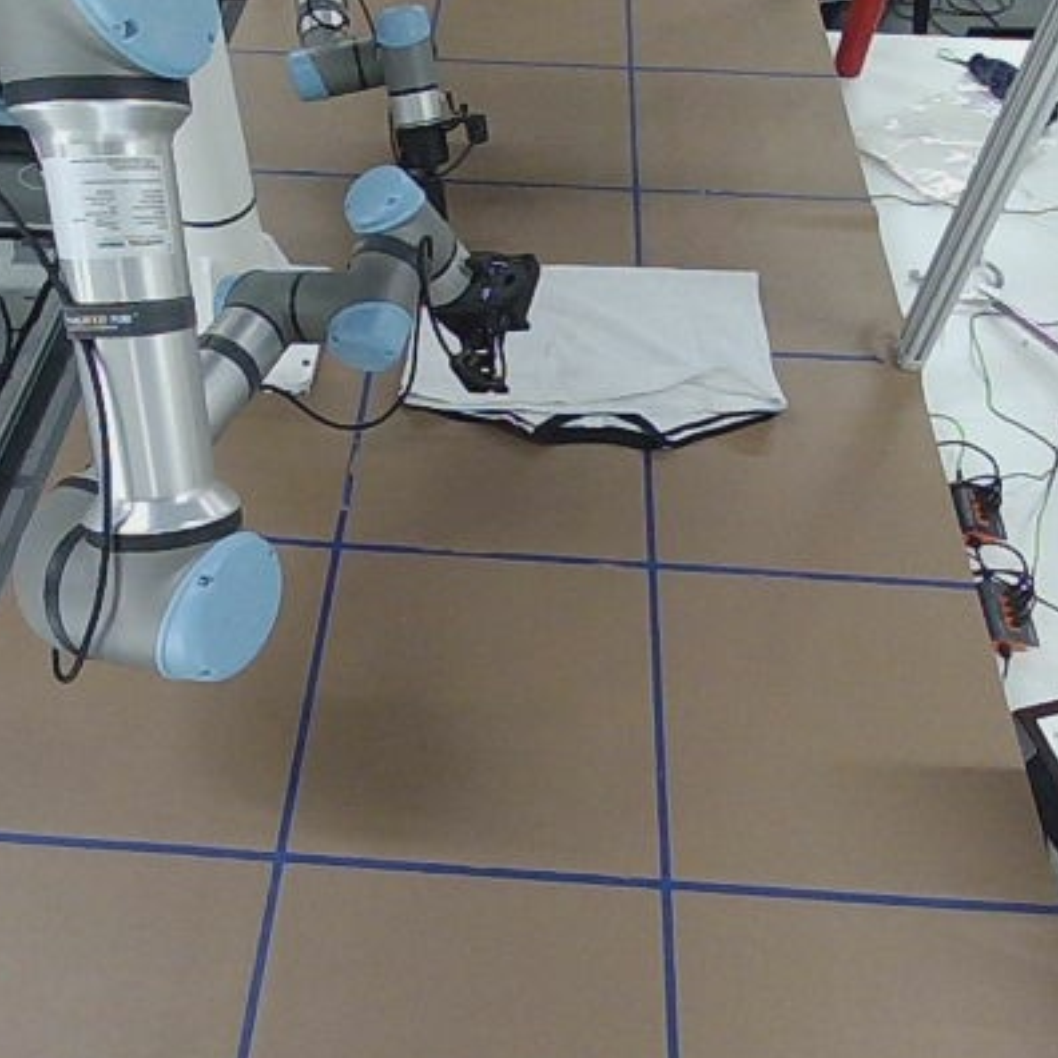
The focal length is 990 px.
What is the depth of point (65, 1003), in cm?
94.2
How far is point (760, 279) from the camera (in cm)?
155.2
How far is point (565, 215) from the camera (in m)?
1.66
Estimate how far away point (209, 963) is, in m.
0.96
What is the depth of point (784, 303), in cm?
152.8
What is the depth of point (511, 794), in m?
1.06
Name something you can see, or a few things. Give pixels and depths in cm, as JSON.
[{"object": "clear plastic sheet", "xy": [936, 132], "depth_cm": 197.2}]
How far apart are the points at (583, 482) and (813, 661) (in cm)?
37.3
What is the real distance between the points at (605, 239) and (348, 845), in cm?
108.2
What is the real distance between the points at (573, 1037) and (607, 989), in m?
0.06
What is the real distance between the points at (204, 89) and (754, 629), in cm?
90.3
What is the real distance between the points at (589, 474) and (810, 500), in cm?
29.4
